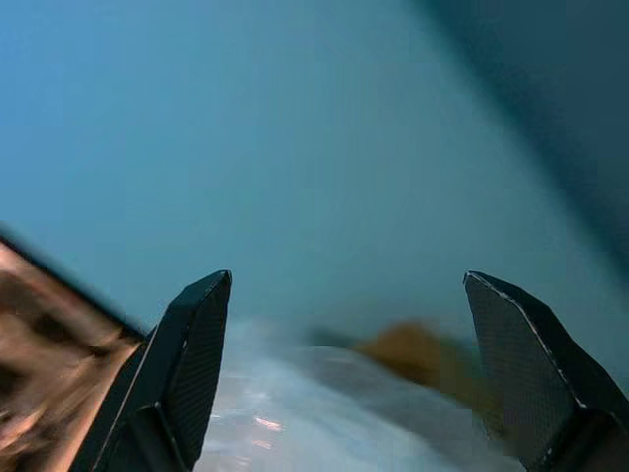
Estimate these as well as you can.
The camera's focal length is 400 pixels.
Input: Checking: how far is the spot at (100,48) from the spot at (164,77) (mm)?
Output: 61 mm
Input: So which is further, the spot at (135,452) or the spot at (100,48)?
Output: the spot at (100,48)
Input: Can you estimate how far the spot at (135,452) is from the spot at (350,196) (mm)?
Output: 335 mm
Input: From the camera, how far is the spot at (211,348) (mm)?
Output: 92 mm
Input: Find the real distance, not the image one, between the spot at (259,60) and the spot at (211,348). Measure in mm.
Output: 313 mm
